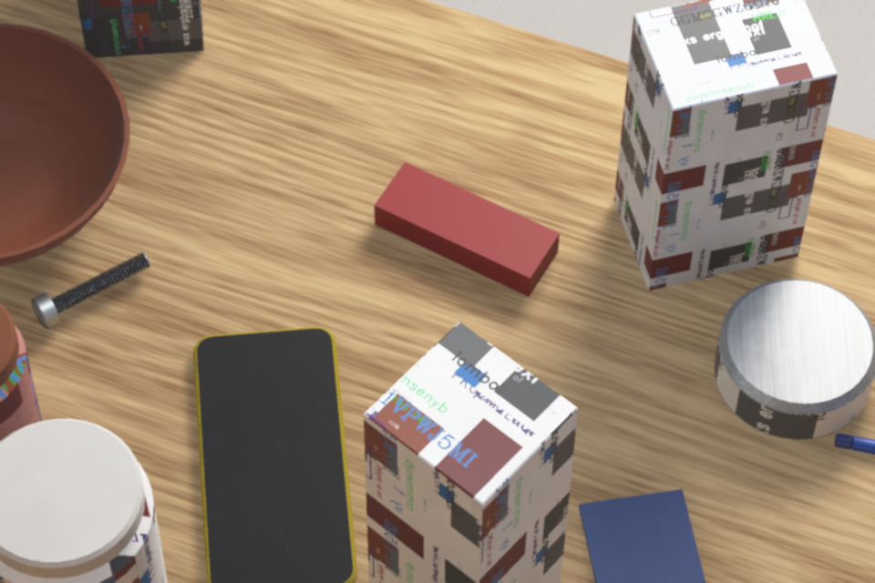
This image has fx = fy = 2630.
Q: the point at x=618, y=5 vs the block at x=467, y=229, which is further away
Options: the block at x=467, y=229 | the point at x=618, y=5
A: the point at x=618, y=5
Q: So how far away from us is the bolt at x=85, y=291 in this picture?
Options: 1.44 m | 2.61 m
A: 1.44 m
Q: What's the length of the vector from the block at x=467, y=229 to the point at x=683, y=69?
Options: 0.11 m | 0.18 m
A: 0.18 m
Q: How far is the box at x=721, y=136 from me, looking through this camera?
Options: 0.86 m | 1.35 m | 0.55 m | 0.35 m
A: 1.35 m
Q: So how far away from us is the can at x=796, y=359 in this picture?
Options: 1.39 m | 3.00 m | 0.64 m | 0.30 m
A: 1.39 m
